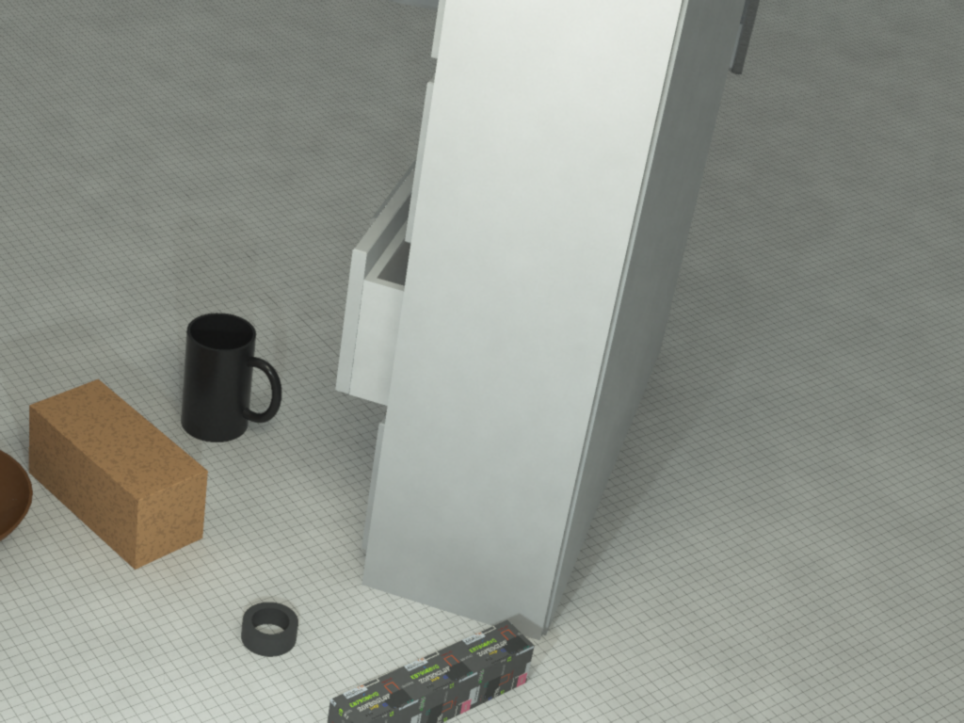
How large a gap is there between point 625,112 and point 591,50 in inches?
2.04

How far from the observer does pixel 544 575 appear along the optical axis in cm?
155.5

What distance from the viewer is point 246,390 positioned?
68.63 inches

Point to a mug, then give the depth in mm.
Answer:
[222,378], 1716 mm

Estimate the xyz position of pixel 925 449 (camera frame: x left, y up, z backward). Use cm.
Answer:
(-46.8, -9.3, -192.4)

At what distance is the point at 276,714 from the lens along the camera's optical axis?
1.477 meters

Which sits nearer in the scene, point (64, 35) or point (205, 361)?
point (205, 361)

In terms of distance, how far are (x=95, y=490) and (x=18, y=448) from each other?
14.8 cm

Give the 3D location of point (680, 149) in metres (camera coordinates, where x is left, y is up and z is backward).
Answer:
(-0.167, 0.178, -1.534)

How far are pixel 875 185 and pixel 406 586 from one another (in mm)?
1087

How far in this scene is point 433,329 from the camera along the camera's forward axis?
4.784ft

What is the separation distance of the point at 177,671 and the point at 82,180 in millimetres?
810

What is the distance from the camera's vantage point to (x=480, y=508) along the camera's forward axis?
153.8 cm

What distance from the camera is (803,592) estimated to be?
1701 millimetres

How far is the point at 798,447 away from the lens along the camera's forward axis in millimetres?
1893

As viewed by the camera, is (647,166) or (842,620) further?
(842,620)

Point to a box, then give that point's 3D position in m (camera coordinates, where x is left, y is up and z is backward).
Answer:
(117, 473), at (0.314, -0.096, -1.574)

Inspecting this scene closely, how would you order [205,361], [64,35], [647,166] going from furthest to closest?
[64,35] → [205,361] → [647,166]

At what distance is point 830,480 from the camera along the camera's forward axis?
6.081ft
